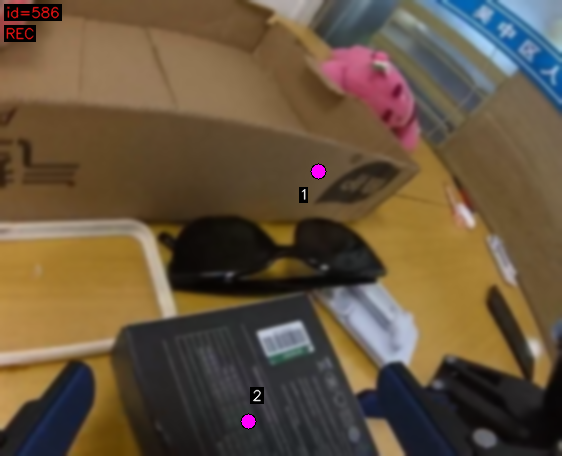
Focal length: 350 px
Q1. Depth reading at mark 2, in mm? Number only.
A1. 119

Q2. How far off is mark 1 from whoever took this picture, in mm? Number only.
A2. 230

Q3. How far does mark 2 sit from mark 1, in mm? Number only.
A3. 162

